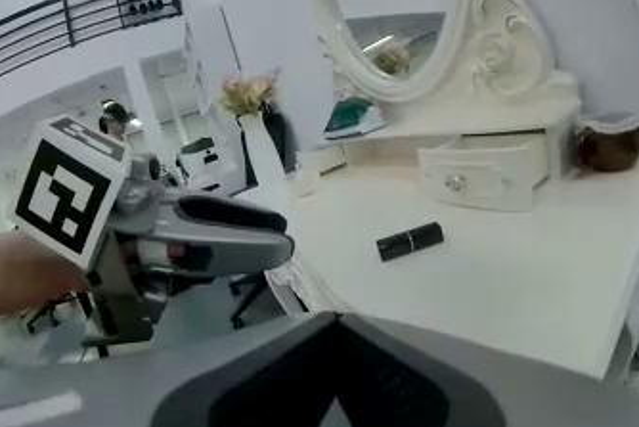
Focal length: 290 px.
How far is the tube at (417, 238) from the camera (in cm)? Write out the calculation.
True span ≈ 7.4 cm
Opposite edges: (378, 252), (441, 231)
Span in pixels = √((441 − 378)² + (252 − 231)²) = 66 px
Depth = focal length × true span ÷ span in pixels = 290 × 7.4 ÷ 66 = 32.5 cm
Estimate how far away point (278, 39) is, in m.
1.212
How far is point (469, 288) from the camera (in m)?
0.223
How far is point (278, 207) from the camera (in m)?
0.655
